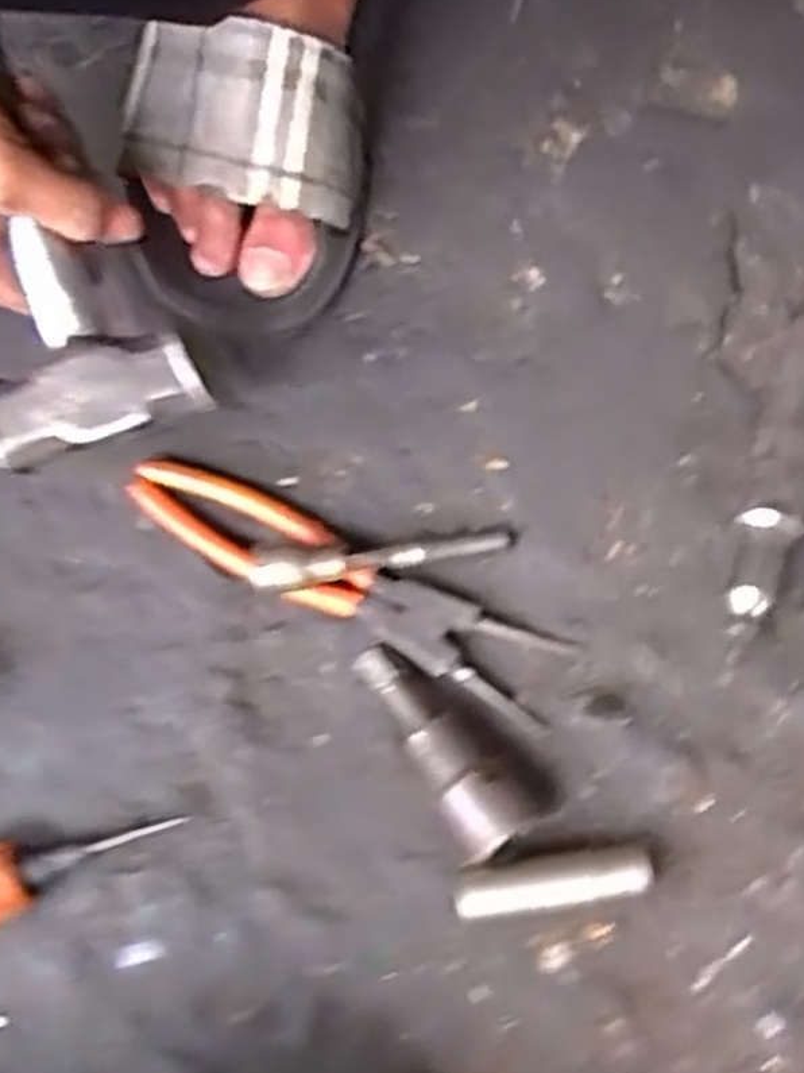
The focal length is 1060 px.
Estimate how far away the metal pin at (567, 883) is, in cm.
44.5
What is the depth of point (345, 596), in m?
0.472
